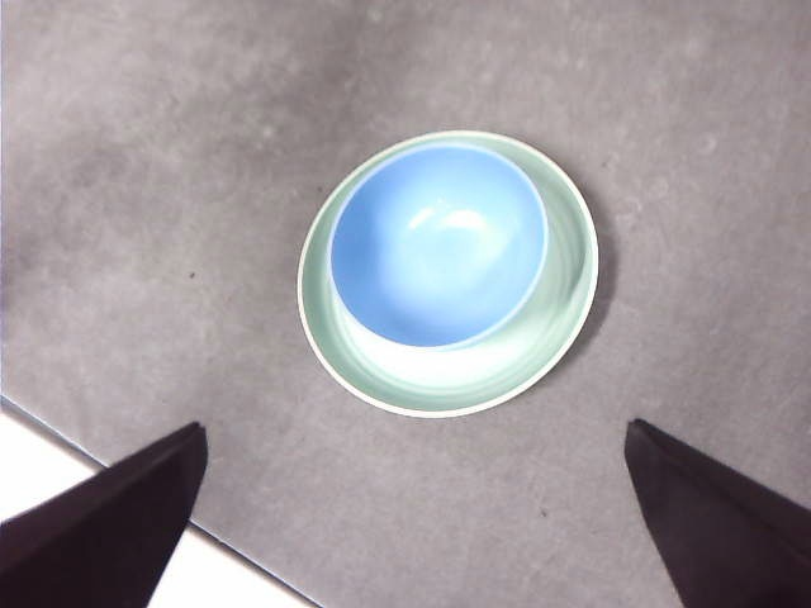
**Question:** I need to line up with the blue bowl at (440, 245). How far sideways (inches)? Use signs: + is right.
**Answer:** 0.7

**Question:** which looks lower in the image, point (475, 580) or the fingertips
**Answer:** point (475, 580)

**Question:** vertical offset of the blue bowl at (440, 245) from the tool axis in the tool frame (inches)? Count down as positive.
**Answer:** 1.4

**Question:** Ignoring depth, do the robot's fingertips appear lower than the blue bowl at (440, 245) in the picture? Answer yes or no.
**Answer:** yes

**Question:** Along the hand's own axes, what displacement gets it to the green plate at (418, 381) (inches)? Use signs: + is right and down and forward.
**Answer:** 0.1, 4.5, 9.0

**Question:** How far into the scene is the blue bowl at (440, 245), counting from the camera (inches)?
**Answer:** 16.0

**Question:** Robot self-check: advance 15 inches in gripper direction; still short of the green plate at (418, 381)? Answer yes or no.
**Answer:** no

